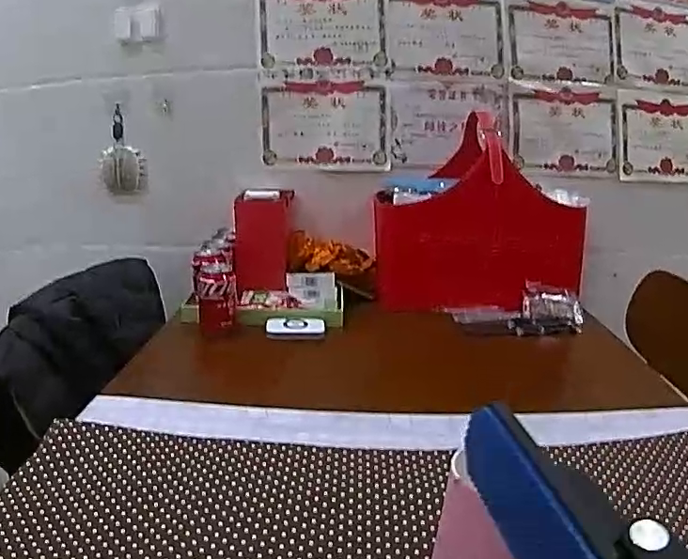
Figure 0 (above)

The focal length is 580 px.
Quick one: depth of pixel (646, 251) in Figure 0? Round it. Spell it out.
One hundred twenty-seven centimetres
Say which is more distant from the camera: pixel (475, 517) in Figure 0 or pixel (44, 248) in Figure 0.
Pixel (44, 248) in Figure 0
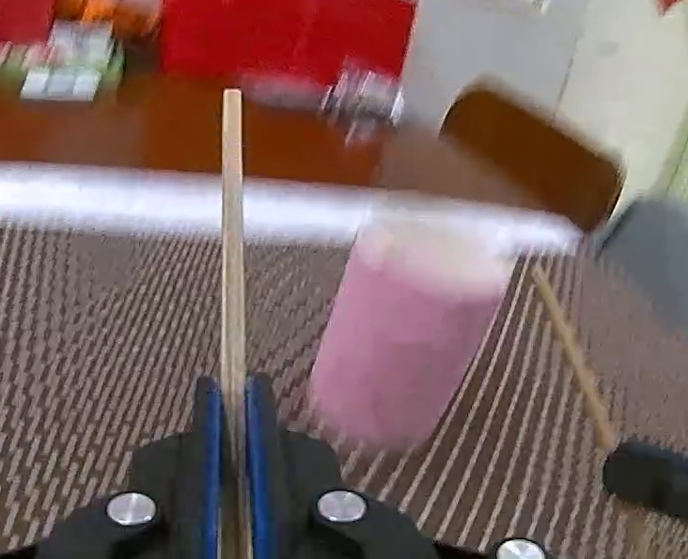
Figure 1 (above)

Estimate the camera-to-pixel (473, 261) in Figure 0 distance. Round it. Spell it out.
One hundred six centimetres
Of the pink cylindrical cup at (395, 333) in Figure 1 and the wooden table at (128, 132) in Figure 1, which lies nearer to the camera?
The pink cylindrical cup
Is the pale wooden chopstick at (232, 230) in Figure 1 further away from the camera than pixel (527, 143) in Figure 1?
No
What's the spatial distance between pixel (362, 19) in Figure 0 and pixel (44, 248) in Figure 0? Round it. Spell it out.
Ninety-one centimetres
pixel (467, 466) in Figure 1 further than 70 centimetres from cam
No
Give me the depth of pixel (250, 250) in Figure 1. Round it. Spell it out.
Forty-four centimetres
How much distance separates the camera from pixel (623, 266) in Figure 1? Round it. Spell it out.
Seventy centimetres
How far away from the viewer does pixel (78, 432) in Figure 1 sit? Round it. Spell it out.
Twenty-five centimetres
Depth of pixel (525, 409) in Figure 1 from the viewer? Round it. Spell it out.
Thirty-seven centimetres
